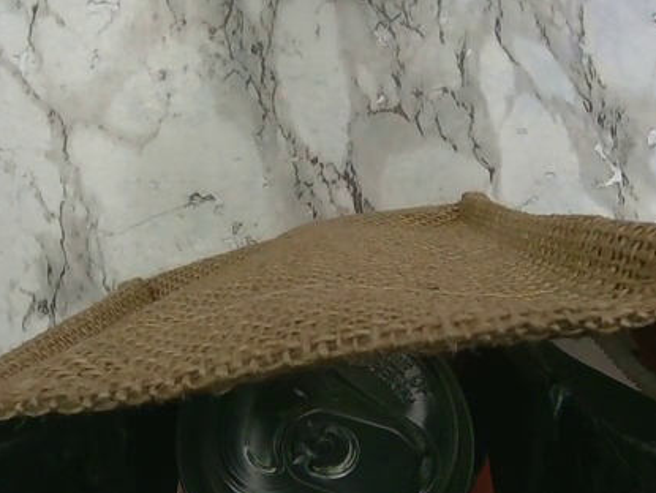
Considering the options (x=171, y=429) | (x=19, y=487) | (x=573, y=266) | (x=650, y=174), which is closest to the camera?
(x=19, y=487)

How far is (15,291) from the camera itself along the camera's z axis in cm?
23.7

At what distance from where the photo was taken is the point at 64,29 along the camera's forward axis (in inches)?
8.95

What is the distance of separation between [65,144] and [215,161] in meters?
0.055

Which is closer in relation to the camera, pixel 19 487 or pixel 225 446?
pixel 19 487

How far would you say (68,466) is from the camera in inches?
3.14

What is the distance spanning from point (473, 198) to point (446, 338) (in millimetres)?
140

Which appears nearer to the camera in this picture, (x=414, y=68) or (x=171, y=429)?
(x=171, y=429)

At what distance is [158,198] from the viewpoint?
0.753ft

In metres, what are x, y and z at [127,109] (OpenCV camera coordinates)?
(-0.072, -0.049, 0.228)

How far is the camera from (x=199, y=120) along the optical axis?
22.6cm

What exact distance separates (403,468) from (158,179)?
0.508 ft

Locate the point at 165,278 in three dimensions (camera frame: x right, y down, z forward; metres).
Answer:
(-0.058, 0.012, 0.226)

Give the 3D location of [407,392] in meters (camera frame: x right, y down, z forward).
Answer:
(0.014, 0.025, 0.108)

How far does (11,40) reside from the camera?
0.229m

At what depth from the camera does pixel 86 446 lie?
0.278ft

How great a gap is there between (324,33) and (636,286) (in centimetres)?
17.1

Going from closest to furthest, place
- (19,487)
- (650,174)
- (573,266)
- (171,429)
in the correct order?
(19,487), (573,266), (171,429), (650,174)

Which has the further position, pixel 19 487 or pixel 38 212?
pixel 38 212

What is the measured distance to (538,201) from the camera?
0.219 meters

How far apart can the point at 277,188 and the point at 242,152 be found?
0.018m

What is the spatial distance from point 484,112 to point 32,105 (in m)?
0.163

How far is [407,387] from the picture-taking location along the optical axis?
0.108 m
